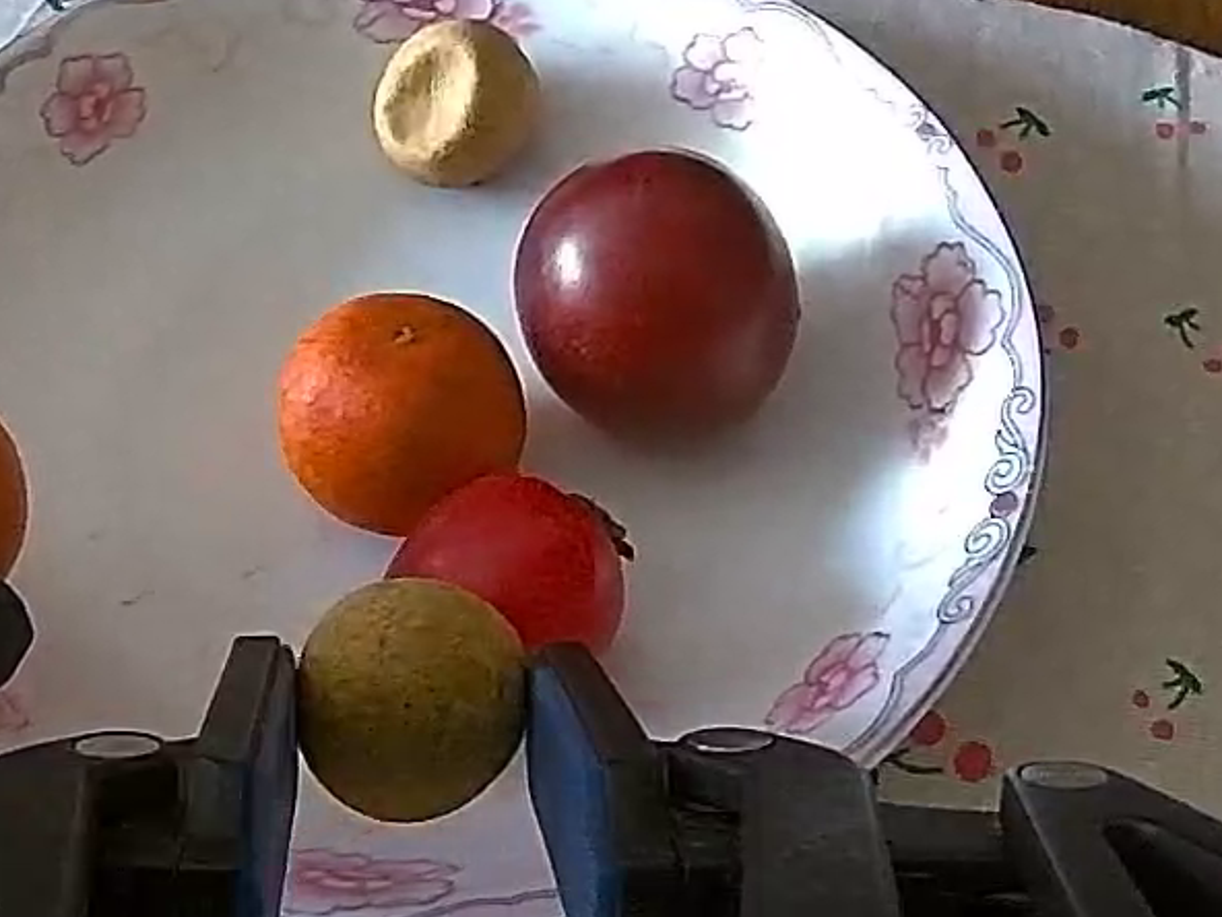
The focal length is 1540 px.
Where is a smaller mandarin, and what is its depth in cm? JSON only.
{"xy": [401, 407], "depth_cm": 20.5}
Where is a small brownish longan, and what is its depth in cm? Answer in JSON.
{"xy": [413, 699], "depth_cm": 14.3}
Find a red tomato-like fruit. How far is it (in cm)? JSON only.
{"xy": [519, 552], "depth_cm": 18.9}
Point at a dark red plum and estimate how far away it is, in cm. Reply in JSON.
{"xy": [653, 290], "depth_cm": 20.6}
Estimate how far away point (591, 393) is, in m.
0.213
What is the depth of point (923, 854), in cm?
9.2
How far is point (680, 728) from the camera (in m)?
0.192
